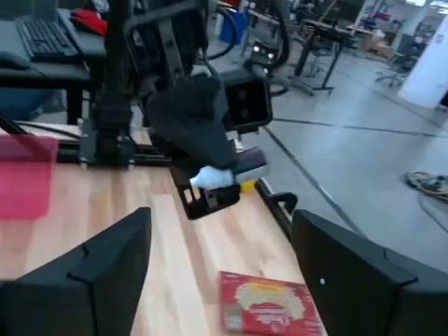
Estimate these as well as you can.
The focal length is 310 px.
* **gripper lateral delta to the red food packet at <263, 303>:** 98 mm to the right
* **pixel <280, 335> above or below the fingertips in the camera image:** below
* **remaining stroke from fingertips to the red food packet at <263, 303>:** 282 mm
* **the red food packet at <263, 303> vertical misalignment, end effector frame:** 315 mm down
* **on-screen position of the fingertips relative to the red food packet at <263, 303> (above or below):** above
